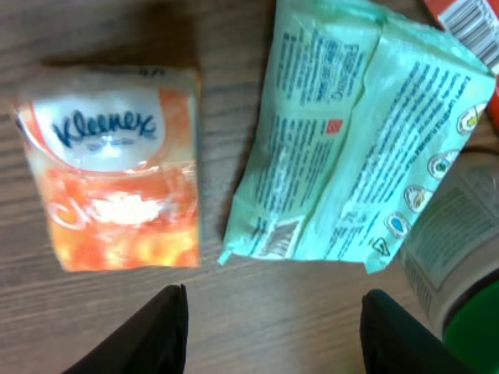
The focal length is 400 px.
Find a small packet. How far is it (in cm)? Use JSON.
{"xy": [105, 118], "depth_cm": 11.5}
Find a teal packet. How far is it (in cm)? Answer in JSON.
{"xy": [378, 87], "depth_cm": 12.4}
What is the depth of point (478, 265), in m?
0.135
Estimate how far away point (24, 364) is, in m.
0.219
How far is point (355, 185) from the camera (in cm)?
14.7
